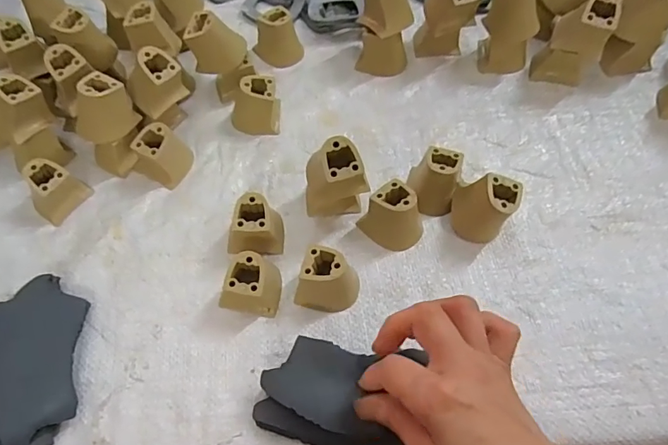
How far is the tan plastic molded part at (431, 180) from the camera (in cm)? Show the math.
Opposite edges: (443, 147), (422, 214)
Actual span ~ 5.6 cm
Span in the image = sqrt((443 - 422)**2 + (214 - 147)**2) = 70 px
Focal length ~ 460 px
Depth = focal length * actual span / span in the image = 460 * 5.6 / 70 = 36.8 cm
